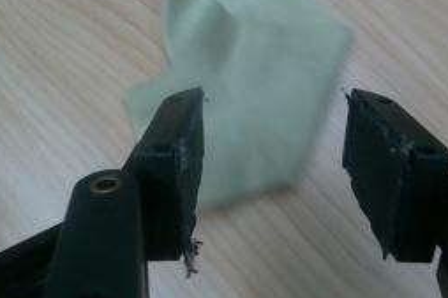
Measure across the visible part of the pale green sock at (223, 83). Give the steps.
Real size ≈ 7.6 cm
Edges: (171, 62), (319, 121)
Size in pixels = √((319 − 171)² + (121 − 62)²) = 159 px
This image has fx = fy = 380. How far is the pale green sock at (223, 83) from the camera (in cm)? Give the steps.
Depth = focal length × real size / size in pixels = 380 × 7.6 / 159 = 18.2 cm
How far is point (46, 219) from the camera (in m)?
0.167
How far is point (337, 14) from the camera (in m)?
0.200
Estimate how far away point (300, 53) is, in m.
0.180
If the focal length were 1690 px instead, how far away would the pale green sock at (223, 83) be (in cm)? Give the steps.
Depth = focal length × real size / size in pixels = 1690 × 7.6 / 159 = 80.8 cm
